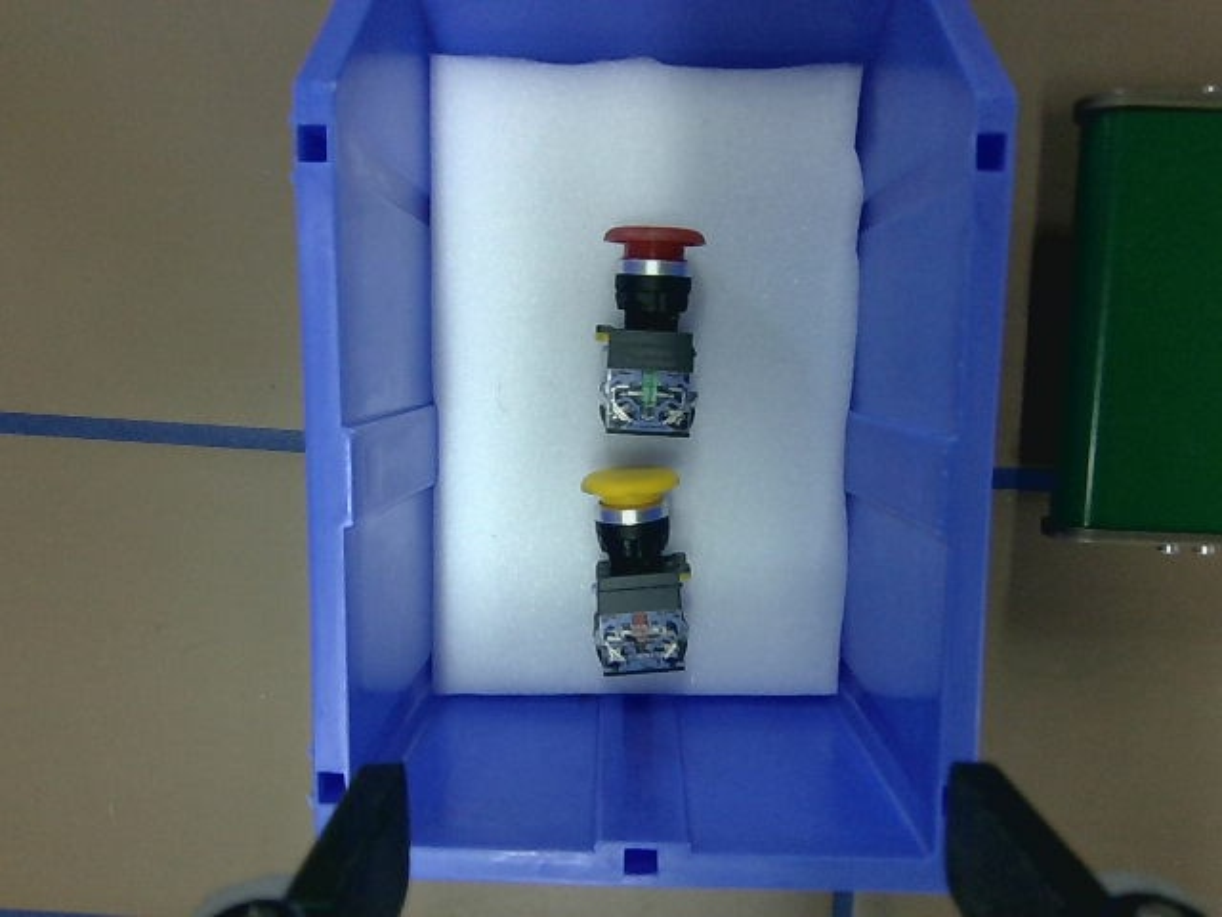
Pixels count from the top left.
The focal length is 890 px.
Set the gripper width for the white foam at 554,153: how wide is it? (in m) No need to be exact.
0.17 m
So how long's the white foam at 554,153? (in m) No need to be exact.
0.25 m
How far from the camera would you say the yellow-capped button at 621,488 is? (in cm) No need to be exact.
34 cm
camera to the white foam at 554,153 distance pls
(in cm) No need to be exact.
35 cm
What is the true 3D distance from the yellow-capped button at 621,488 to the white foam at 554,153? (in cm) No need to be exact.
14 cm
